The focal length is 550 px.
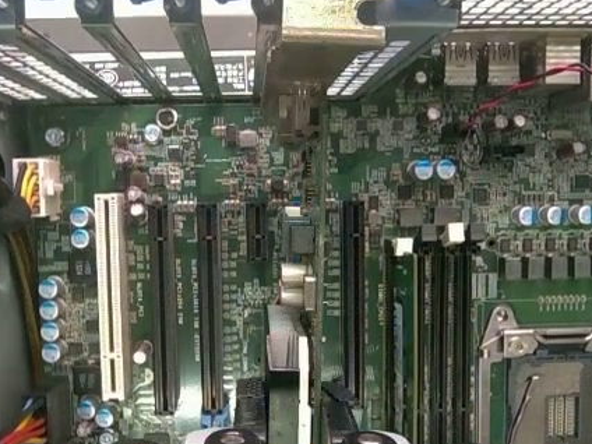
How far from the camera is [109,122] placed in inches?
9.06

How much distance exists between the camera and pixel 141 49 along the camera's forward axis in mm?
152

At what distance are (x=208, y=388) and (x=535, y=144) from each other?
0.18 metres

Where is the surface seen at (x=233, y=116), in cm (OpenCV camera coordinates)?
(-2.7, -4.5, 23.5)

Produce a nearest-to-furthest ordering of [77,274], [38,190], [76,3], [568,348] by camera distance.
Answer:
[76,3], [38,190], [77,274], [568,348]

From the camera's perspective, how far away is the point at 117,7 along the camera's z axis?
0.407 feet

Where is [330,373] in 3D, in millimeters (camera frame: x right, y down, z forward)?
(15, 66, 241)

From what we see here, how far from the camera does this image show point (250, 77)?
0.648 ft

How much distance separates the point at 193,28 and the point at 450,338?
0.18 metres

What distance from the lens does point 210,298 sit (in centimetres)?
23.6

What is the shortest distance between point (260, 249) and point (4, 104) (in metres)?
0.12

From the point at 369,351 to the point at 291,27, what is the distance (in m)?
0.16

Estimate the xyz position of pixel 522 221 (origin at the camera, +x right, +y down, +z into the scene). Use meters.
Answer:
(0.097, 0.000, 0.240)

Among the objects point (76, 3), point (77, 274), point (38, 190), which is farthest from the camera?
point (77, 274)

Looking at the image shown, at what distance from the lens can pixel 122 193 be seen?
22.7 centimetres

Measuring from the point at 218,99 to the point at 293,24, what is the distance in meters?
0.11

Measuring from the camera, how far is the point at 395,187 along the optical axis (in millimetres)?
242

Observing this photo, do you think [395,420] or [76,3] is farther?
[395,420]

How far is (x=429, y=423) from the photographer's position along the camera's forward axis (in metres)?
0.25

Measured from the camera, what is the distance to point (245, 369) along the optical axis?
9.45 inches

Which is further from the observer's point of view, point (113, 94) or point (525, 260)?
point (525, 260)

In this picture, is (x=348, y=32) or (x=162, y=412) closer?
(x=348, y=32)

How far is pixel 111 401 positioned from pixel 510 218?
19.2 centimetres
